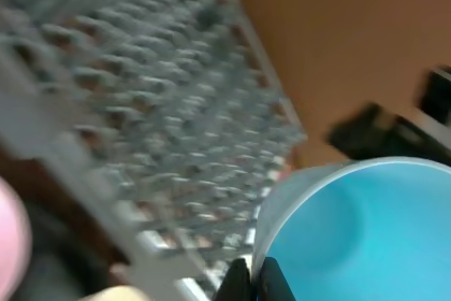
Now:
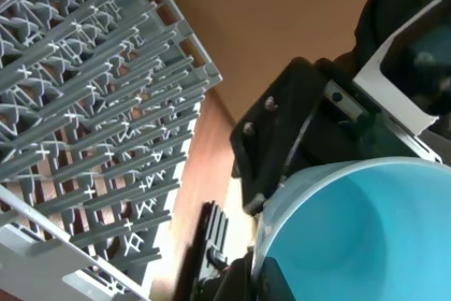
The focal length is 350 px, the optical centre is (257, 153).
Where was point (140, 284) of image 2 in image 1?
out of view
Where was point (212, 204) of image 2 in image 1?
hidden
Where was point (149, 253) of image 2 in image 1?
hidden
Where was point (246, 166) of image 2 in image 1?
moved
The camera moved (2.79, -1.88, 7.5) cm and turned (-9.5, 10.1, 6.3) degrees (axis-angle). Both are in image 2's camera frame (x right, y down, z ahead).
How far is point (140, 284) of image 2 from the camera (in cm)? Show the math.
Match in image 1: out of view, so can't triangulate
Estimated depth ~ 41.8 cm
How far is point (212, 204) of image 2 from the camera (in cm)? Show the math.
Match in image 1: hidden, so can't triangulate
Estimated depth ~ 68.8 cm
